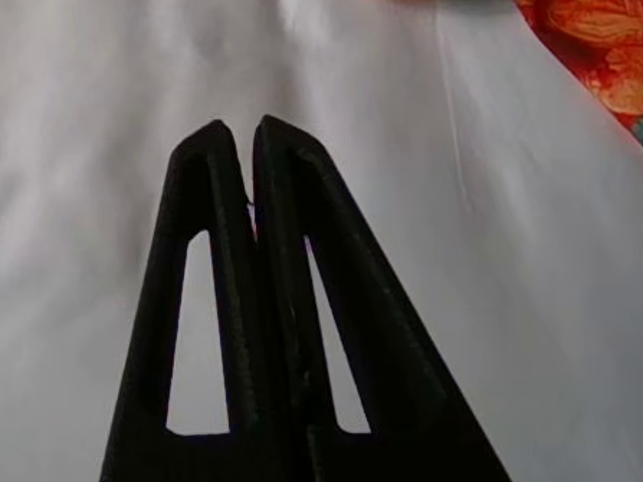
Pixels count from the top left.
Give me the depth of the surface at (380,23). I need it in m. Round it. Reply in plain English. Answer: I'd estimate 0.43m.
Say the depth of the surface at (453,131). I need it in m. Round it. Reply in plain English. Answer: 0.39m or so.
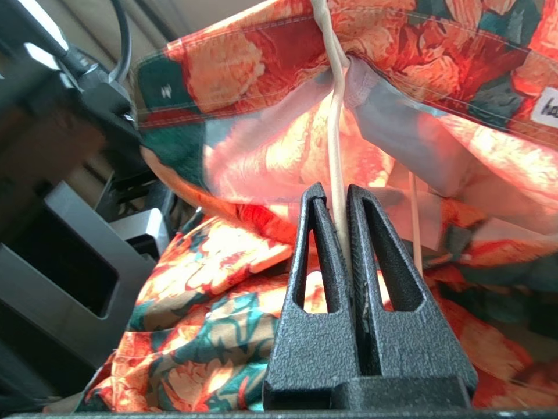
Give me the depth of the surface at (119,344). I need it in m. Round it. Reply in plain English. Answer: I'd estimate 0.38m.
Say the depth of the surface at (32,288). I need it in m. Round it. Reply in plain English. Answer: 0.34m or so.
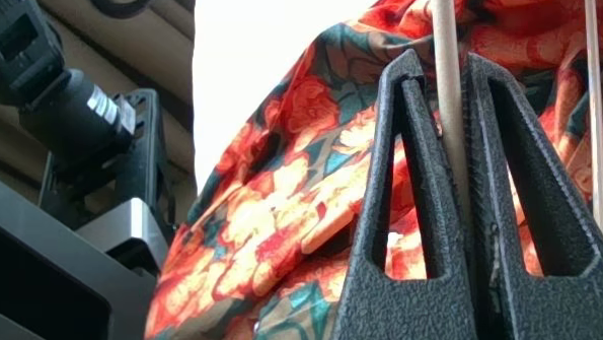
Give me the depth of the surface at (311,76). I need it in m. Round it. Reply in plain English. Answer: I'd estimate 0.56m.
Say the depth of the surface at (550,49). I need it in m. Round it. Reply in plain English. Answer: 0.38m or so.
